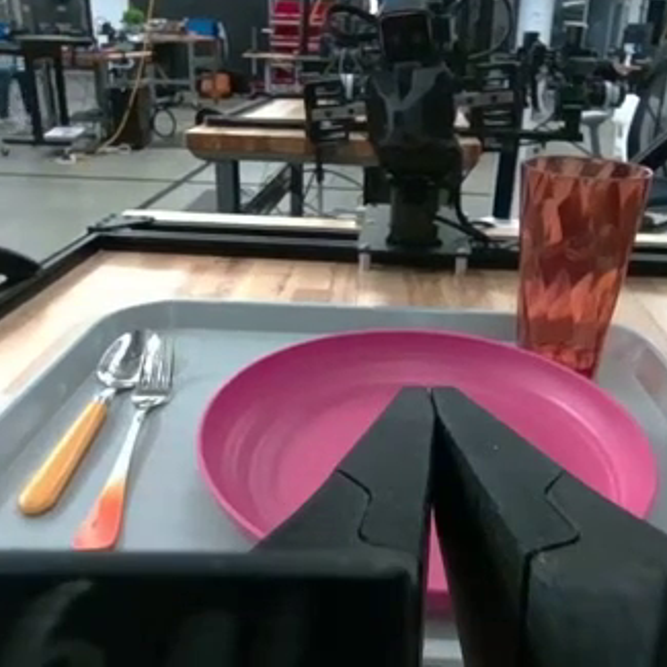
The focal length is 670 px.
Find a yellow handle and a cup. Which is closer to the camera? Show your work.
Yellow handle: pixel (52, 475), depth: about 37.0 cm
Cup: pixel (585, 193), depth: about 44.6 cm
Compare the depths: 37.0 < 44.6
Closer: yellow handle
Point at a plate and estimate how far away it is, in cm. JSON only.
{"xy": [294, 409], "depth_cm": 43.2}
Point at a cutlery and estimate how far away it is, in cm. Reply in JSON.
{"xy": [120, 362], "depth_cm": 48.2}
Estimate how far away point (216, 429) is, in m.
0.376
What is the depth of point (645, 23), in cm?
462.9
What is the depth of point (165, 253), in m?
0.765
